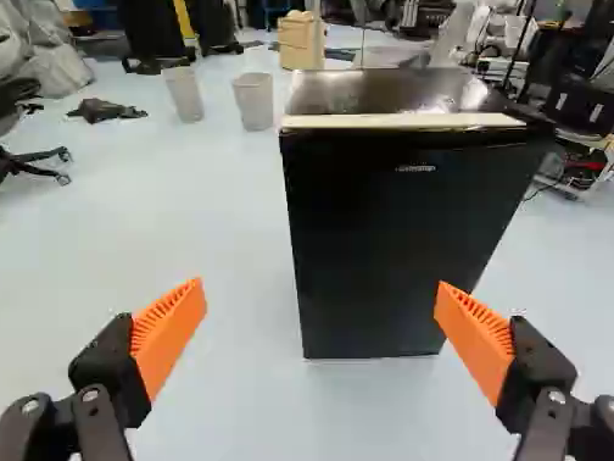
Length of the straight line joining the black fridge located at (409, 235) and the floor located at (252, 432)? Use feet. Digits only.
2.3
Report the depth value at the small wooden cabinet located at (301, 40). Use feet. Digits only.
10.5
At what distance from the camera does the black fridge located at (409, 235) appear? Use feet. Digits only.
2.0
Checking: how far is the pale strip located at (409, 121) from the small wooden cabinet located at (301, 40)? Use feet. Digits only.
11.0
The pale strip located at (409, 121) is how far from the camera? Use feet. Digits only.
1.7
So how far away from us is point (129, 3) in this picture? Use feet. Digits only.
11.4
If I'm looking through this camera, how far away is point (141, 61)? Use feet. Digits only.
13.1
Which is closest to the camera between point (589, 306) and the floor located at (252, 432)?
floor located at (252, 432)
